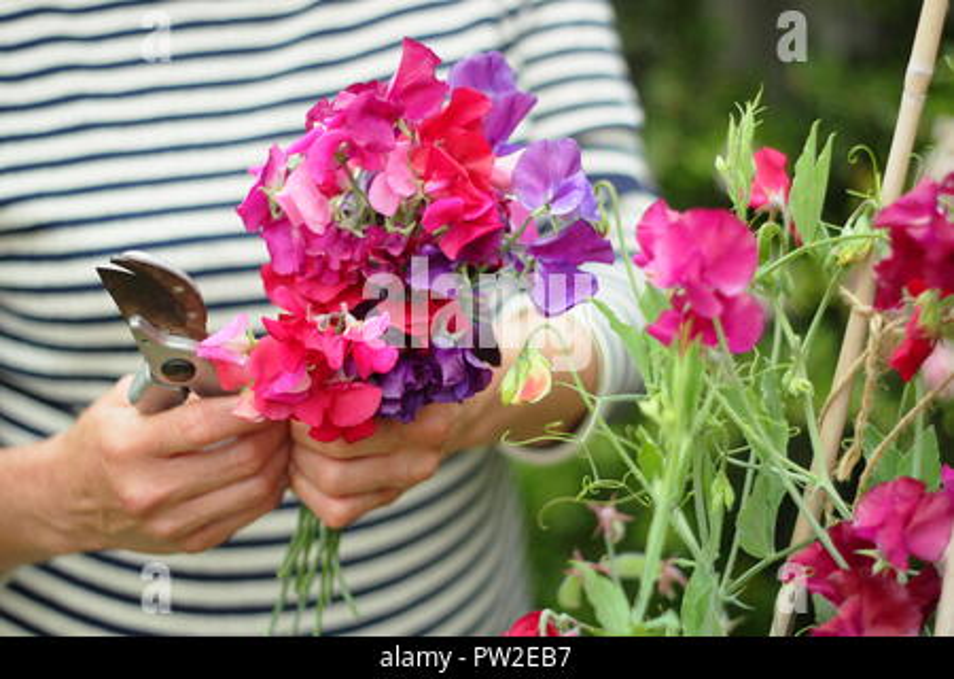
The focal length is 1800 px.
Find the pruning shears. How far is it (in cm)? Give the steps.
Position in the image: (162, 329)
Opposite edges: (134, 251), (185, 399)
Size in the image = sqrt((185 - 134)^2 + (399 - 251)^2) = 157 px
Real size: about 8.4 cm
Depth = focal length * real size / size in the image = 1800 * 8.4 / 157 = 96.3 cm
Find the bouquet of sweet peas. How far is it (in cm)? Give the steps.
Position in the image: (401, 257)
Opposite edges: (278, 610), (507, 66)
Size in the image = sqrt((507 - 278)^2 + (610 - 66)^2) = 590 px
Real size: about 27.8 cm
Depth = focal length * real size / size in the image = 1800 * 27.8 / 590 = 84.8 cm
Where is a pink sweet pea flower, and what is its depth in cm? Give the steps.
Position in the image: (702, 274)
Opposite edges: (660, 200), (743, 353)
Size in the image = sqrt((743 - 660)^2 + (353 - 200)^2) = 174 px
Real size: about 6.9 cm
Depth = focal length * real size / size in the image = 1800 * 6.9 / 174 = 71.4 cm
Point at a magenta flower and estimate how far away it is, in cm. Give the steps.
Position in the image: (863, 588)
Opposite edges: (793, 556), (927, 616)
Size in the image = sqrt((927 - 793)^2 + (616 - 556)^2) = 147 px
Real size: about 6.0 cm
Depth = focal length * real size / size in the image = 1800 * 6.0 / 147 = 73.5 cm
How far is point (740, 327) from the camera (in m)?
0.722
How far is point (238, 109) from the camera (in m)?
1.263
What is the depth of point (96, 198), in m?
1.233
